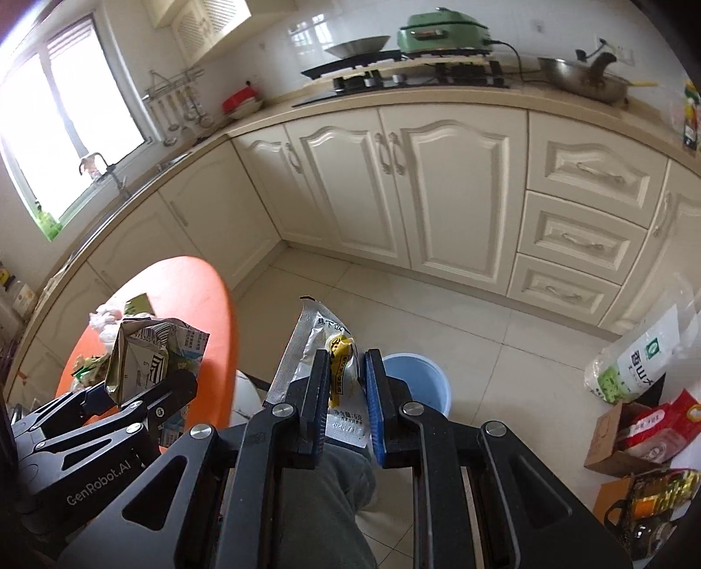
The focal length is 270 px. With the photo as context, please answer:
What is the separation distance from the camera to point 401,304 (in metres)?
1.072

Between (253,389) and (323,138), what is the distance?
2.531ft

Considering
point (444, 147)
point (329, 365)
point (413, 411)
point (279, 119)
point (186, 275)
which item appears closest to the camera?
point (413, 411)

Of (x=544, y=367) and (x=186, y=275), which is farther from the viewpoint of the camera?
(x=544, y=367)

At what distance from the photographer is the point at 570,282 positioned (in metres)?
0.630

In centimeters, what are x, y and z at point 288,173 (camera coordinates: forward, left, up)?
(103.8, 23.9, 47.4)

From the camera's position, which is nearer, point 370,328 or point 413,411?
point 413,411

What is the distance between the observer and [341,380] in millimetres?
112

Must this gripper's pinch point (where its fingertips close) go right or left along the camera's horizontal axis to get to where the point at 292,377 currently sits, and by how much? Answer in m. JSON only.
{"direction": "left", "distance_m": 0.027}

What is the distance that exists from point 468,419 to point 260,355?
857mm

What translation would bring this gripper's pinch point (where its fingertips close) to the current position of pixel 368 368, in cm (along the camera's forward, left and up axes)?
(-2.4, -0.8, 0.4)

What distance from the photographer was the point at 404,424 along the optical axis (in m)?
0.072

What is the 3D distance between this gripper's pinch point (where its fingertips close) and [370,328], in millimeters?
924

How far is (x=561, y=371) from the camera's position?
0.679 m

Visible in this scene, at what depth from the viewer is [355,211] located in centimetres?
100.1

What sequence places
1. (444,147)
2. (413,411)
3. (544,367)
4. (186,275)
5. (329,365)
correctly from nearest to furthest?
(413,411)
(329,365)
(186,275)
(444,147)
(544,367)

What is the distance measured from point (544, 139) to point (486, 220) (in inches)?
12.46

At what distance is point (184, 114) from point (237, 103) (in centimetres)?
34.6

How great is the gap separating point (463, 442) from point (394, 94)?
0.729m

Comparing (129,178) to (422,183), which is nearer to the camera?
(422,183)

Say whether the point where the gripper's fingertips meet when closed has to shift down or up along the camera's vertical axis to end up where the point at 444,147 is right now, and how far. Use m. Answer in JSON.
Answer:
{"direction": "up", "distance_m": 0.403}

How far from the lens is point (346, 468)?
36.9cm

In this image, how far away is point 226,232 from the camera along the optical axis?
47.11 inches

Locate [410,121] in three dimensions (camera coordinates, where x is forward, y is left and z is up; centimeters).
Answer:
(59.5, -17.0, 43.7)

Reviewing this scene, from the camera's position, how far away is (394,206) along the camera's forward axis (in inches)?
34.38

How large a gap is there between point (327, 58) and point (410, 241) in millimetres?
1027

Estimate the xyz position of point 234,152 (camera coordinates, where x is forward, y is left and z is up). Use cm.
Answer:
(107.5, 52.2, 63.4)
